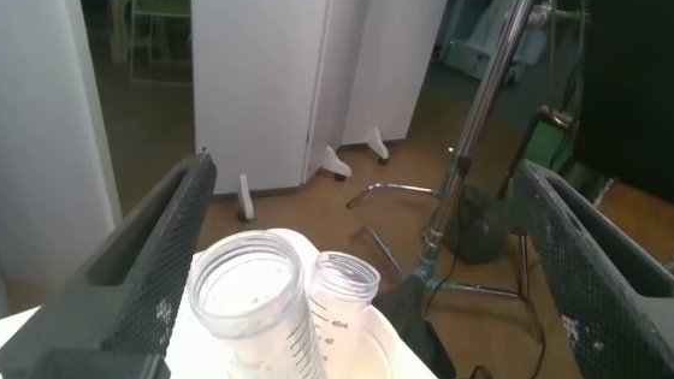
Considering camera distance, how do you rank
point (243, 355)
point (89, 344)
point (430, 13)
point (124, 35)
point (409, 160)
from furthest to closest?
1. point (124, 35)
2. point (409, 160)
3. point (430, 13)
4. point (243, 355)
5. point (89, 344)

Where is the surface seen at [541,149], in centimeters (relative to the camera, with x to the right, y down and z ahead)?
(76.9, -15.0, 147.3)

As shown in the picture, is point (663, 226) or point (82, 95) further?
point (663, 226)

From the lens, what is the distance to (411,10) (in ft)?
5.322

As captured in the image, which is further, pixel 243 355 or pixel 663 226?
pixel 663 226

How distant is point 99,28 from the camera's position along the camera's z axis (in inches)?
102.61

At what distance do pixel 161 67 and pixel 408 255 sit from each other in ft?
6.389

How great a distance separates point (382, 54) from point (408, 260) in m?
0.896

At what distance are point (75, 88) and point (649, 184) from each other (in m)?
1.475

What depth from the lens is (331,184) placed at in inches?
65.86

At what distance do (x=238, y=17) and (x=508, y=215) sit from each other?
106.4 cm

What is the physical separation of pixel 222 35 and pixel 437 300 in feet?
3.361

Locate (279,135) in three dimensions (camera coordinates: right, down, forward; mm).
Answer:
(-203, -192, 1385)

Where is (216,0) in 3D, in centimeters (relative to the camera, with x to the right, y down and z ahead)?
(-32.8, -51.3, 104.6)

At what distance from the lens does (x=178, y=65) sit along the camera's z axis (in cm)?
245.5

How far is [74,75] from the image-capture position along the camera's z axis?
67.7cm

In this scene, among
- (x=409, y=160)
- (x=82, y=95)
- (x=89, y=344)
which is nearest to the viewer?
(x=89, y=344)

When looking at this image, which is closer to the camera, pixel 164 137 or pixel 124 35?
pixel 164 137

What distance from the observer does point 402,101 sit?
1.902m

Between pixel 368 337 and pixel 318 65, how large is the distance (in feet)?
3.996

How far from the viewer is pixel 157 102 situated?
206.2 cm

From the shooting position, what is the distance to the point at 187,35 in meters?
2.383

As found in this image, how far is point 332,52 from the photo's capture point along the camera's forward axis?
1328mm
